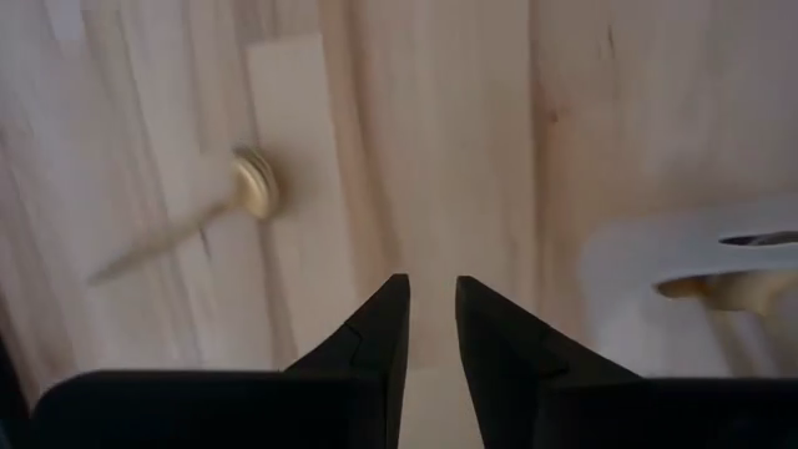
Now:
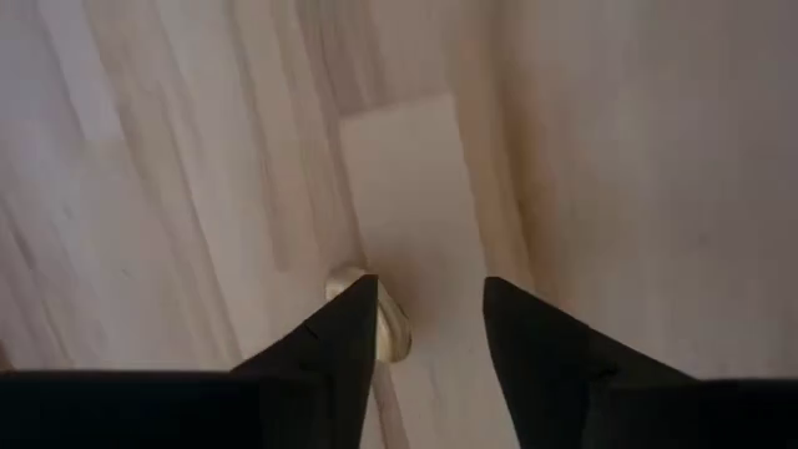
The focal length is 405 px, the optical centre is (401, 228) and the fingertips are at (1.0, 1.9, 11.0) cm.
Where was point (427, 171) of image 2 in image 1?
[303, 85]
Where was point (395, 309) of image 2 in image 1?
[274, 181]
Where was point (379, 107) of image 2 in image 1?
[275, 37]
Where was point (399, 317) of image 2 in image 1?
[276, 188]
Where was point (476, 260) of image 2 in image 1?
[331, 151]
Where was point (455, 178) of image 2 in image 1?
[320, 92]
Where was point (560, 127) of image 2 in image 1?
[385, 64]
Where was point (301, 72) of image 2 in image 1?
[223, 6]
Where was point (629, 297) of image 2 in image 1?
[423, 188]
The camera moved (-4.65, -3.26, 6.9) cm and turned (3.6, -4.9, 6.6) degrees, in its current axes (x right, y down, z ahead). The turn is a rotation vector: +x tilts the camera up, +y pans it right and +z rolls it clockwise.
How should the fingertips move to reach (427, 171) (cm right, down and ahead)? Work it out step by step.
Same point in image 1: (303, 85)
Lens distortion: small
With the camera's turn undone = (303, 85) rotated by (-3.6, 4.9, -6.6) degrees = (327, 125)
Disparity in x = 327 − 427 = -100 px
Pixels from centre = 327 − 401 = -74 px
Depth = (focal length × move right − pixels from centre × move ahead) / disparity = (405 × (-4.65) − (-74) × 6.9) / (-100) = (-1883.25 − (-510.6)) / (-100) = -1372.65 / (-100) = 13.7 cm
Right of the camera = (x − centre x) × depth / focal length = (427 − 401) × 13.7 / 405 = 0.9 cm
Down from the camera = (y − centre y) × depth / focal length = (171 − 228) × 13.7 / 405 = -1.9 cm
Offset = (right, down, depth) − fingertips = (0.9, -1.9, 13.7) − (1.0, 1.9, 11.0) = (-0.1, -3.8, 2.7) cm
Is that point where the fingertips would close? no
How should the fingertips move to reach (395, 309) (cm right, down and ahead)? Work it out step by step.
Same point in image 1: (274, 181)
Lens distortion: small
With the camera's turn undone = (274, 181) rotated by (-3.6, 4.9, -6.6) degrees = (309, 220)
Disparity in y = 220 − 309 = -89 px
Pixels from centre = 220 − 228 = -8 px
Depth = (focal length × move down − pixels from centre × move ahead) / disparity = (405 × (-3.26) − (-8) × 6.9) / (-89) = (-1320.3 − (-55.2)) / (-89) = -1265.1 / (-89) = 14.2 cm
Right of the camera = (x − centre x) × depth / focal length = (395 − 401) × 14.2 / 405 = -0.2 cm
Down from the camera = (y − centre y) × depth / focal length = (309 − 228) × 14.2 / 405 = 2.8 cm
Offset = (right, down, depth) − fingertips = (-0.2, 2.8, 14.2) − (1.0, 1.9, 11.0) = (-1.2, 0.9, 3.2) cm
Is that point where the fingertips would close? no
